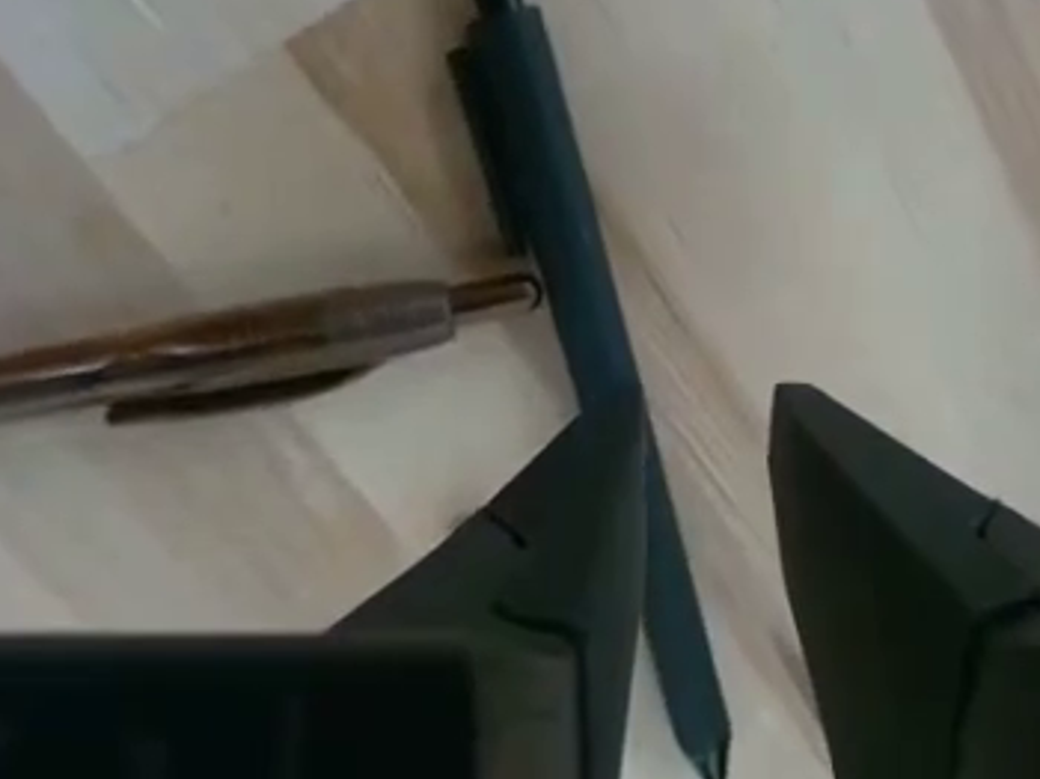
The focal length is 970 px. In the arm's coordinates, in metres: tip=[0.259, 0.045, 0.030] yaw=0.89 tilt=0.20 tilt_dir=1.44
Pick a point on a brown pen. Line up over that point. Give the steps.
Brown pen: at (108, 373)
Going straight down, the gripper lands at: (658, 319)
Error right in the picture ~ -0.078 m
Error up in the picture ~ -0.002 m
Picture right, in the arm's axes = (cos(yaw), sin(yaw)) = (cos(0.89), sin(0.89)) = (0.629, 0.777)
Picture up, in the arm's axes = (-sin(yaw), cos(yaw)) = (-0.777, 0.629)
Move = error right * picture right + error up * picture up = -0.078 * (0.629, 0.777) + (-0.002) * (-0.777, 0.629) = (-0.048, -0.062) m
New position = tip + move = (0.259, 0.045) + (-0.048, -0.062) = (0.211, -0.017) m
Distance to move = sqrt((-0.048)**2 + (-0.062)**2) = 0.078 m
Lined up to begin with (within 0.02 m)? 0.078 >= 0.02, so no
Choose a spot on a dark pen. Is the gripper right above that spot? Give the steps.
Dark pen: at (580, 307)
Going straight down, the gripper lands at: (658, 319)
Error right in the picture ~ -0.013 m
Error up in the picture ~ 0.004 m
Picture right, in the arm's axes = (cos(yaw), sin(yaw)) = (cos(0.89), sin(0.89)) = (0.629, 0.777)
Picture up, in the arm's axes = (-sin(yaw), cos(yaw)) = (-0.777, 0.629)
Move = error right * picture right + error up * picture up = -0.013 * (0.629, 0.777) + 0.004 * (-0.777, 0.629) = (-0.011, -0.008) m
New position = tip + move = (0.259, 0.045) + (-0.011, -0.008) = (0.248, 0.037) m
Distance to move = sqrt((-0.011)**2 + (-0.008)**2) = 0.014 m
Lined up (within 0.02 m)? 0.014 < 0.02, so yes
